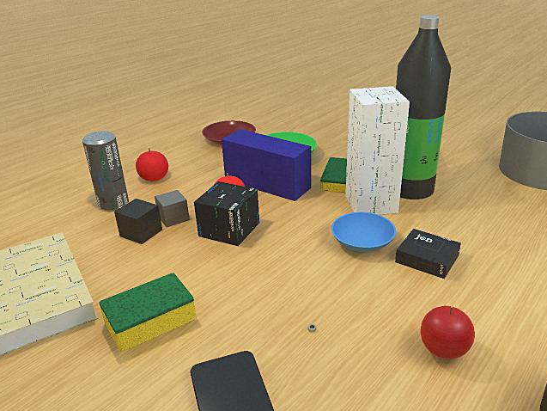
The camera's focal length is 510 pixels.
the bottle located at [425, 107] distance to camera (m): 0.839
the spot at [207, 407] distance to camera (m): 0.553
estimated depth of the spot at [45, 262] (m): 0.757
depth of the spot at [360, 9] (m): 2.578
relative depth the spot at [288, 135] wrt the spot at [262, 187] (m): 0.168
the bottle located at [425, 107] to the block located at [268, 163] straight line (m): 0.291
